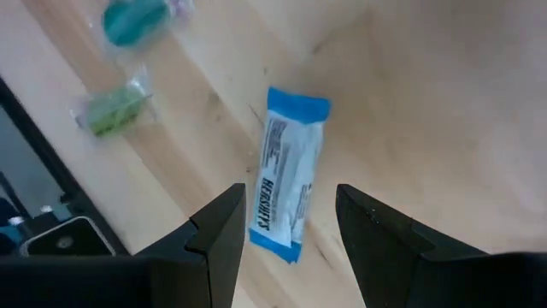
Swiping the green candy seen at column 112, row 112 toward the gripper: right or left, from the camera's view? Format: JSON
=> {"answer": "right"}
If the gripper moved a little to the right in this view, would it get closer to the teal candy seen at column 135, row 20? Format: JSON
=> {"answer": "no"}
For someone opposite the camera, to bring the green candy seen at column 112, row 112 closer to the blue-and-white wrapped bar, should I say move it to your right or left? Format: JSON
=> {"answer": "left"}
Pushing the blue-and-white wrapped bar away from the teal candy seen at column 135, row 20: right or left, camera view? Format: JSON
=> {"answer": "right"}
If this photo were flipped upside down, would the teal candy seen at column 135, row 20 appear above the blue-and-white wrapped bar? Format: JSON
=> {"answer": "no"}
